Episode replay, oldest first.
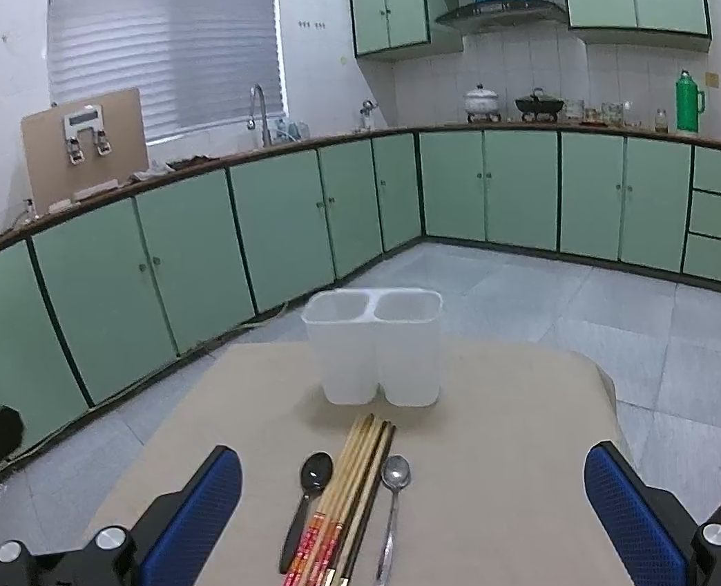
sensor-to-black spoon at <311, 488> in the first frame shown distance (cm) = 38
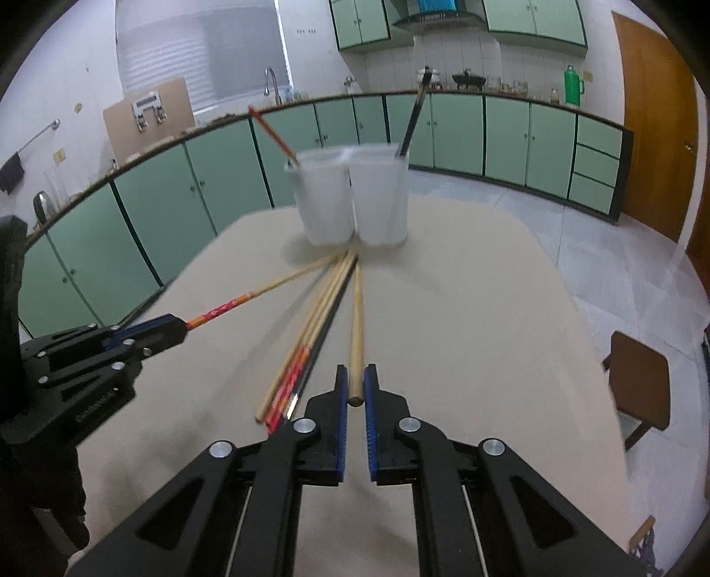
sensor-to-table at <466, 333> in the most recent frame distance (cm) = 23
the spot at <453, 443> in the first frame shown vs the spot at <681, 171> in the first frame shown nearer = spot at <453, 443> in the first frame shown
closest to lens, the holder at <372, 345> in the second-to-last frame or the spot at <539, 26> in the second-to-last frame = holder at <372, 345> in the second-to-last frame
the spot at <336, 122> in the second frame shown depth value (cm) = 171
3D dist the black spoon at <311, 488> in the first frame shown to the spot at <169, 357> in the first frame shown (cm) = 145
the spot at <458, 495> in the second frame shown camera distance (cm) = 5
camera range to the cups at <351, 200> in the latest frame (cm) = 32
